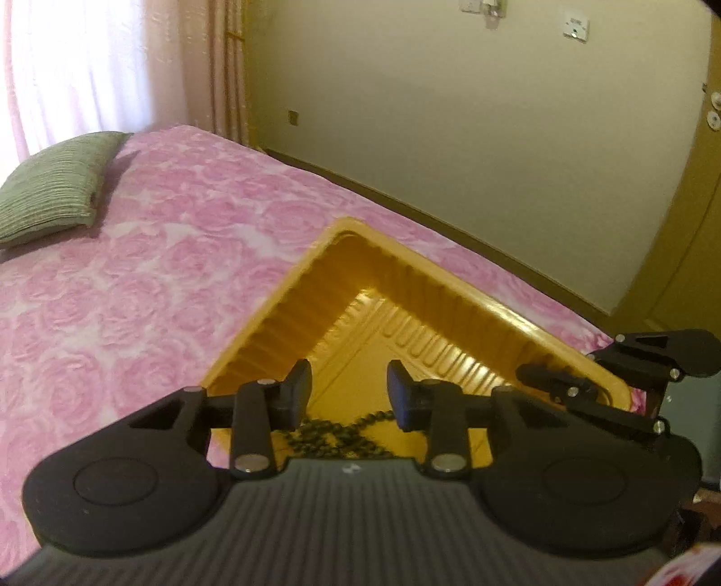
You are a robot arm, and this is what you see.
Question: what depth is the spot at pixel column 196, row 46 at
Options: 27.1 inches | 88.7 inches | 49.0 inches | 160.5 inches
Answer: 49.0 inches

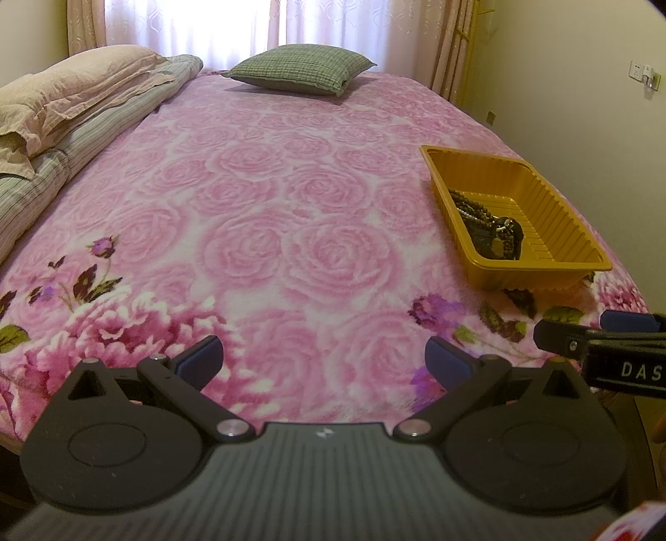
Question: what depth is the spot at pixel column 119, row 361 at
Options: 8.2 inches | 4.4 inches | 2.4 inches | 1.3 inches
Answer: 8.2 inches

